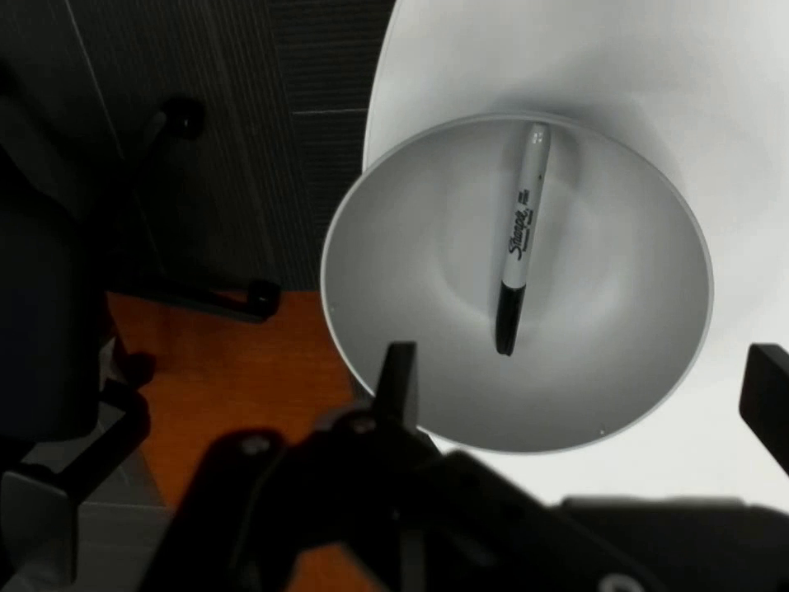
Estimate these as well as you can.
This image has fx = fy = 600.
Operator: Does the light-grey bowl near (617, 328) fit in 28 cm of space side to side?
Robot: Yes
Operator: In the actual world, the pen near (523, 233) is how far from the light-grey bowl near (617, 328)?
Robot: Approx. 7.9 cm
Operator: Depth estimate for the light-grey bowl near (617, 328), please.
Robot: Approx. 32.9 cm
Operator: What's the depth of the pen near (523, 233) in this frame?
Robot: Approx. 29.7 cm
